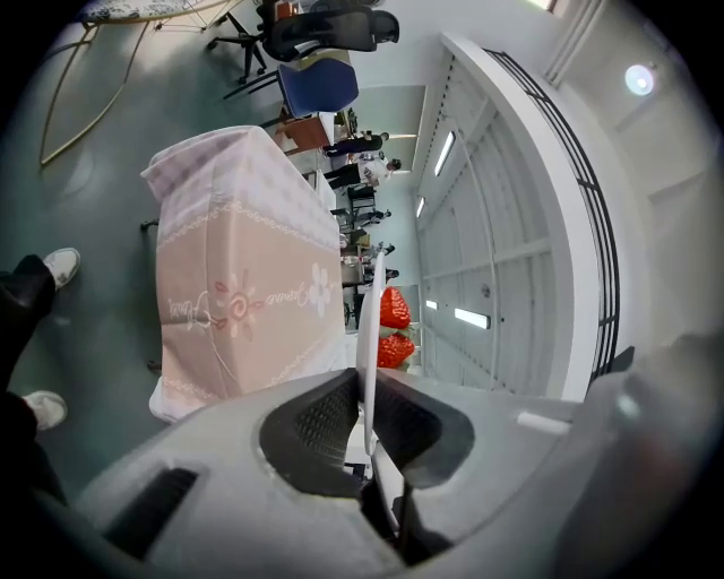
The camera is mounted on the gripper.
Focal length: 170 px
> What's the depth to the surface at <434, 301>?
About 4.68 meters
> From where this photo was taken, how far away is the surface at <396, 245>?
About 4.91 meters
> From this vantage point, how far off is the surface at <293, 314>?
About 0.39 meters
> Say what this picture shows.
A gripper holds a thin white plate by its edge, with red strawberries on it, in a large room with a cloth-covered table, chairs and people.
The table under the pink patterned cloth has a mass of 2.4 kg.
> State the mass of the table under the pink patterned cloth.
The table's mass is 2.4 kg.
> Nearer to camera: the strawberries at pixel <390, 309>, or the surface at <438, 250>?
The strawberries at pixel <390, 309>
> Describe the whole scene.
This is a sideways fisheye view of a large indoor space with white walls, ceiling lights and a grey-green floor. A gripper with black pads holds a white plate, seen edge-on, beside red strawberries. Nearby is a table with a pink patterned cloth, with chairs and several people further back and someone's white shoes at the edge of the view.
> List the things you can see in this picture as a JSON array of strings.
["gripper", "white plate", "strawberries", "table", "tablecloth", "chairs", "people", "white shoes", "ceiling lights", "black railing", "floor"]
